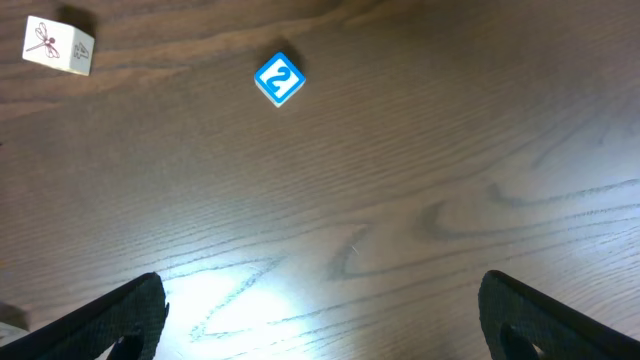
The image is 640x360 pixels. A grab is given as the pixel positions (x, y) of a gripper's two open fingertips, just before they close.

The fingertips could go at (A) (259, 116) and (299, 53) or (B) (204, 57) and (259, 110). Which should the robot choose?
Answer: A

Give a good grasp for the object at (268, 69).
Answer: [[255, 104], [301, 63]]

